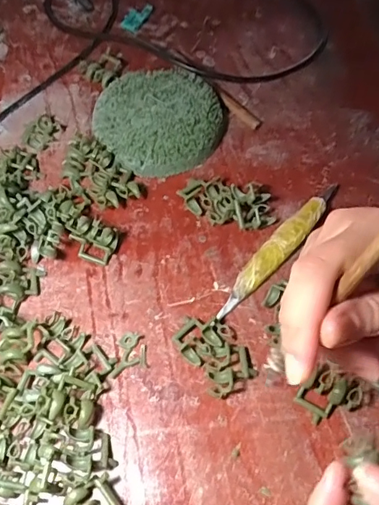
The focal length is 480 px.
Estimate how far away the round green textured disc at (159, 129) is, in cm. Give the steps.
Endpoints: (91, 123), (226, 123)
Physical size ≈ 11.3 cm
Size in the image = 226 - 91 = 135 px
Depth = focal length · physical size / size in the image = 480 · 11.3 / 135 = 40.2 cm
